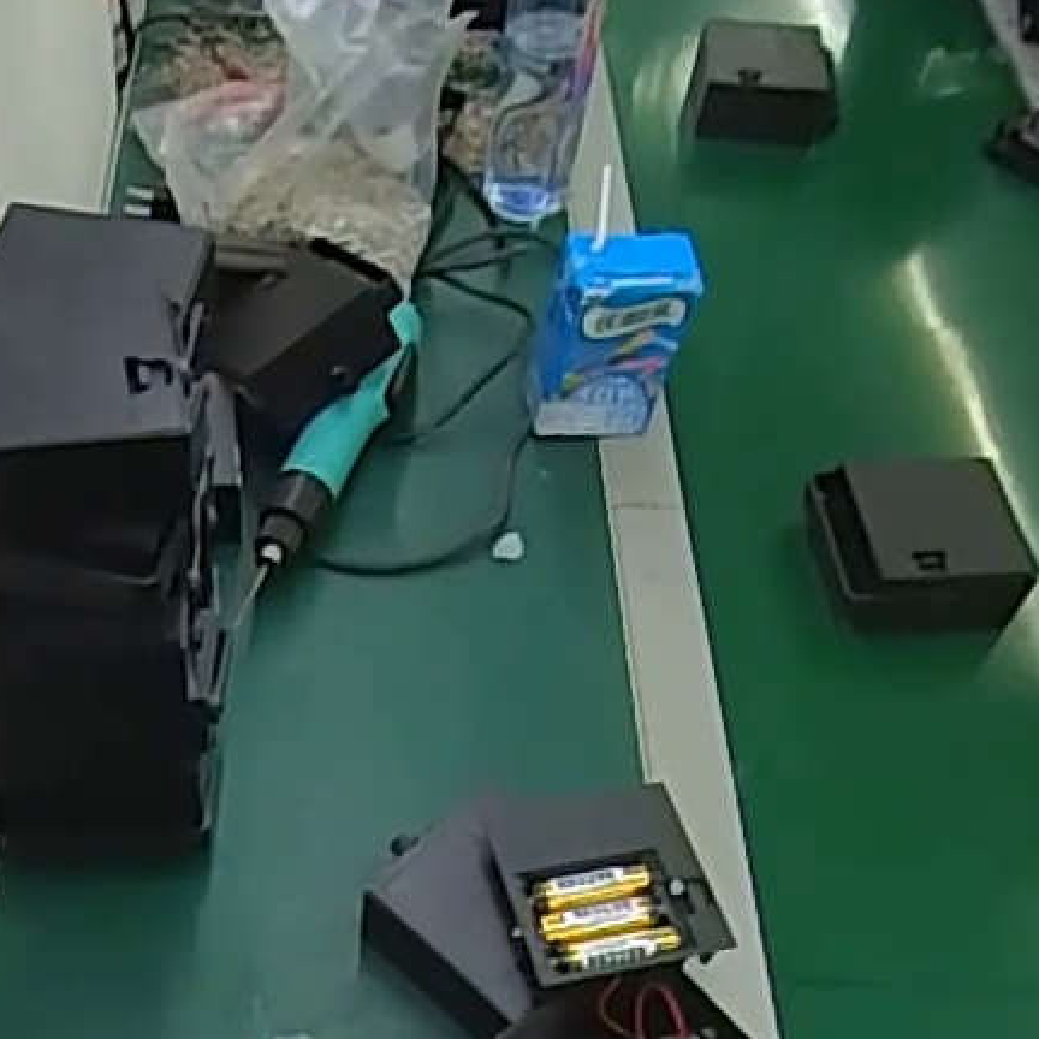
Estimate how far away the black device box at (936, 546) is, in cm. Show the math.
Edge pixels: (811, 546), (1030, 546)
True span ≈ 11.4 cm
Apparent span = 1030 - 811 = 219 px
Focal length ≈ 1410 px
Distance = focal length · true span / apparent span = 1410 · 11.4 / 219 = 73.4 cm
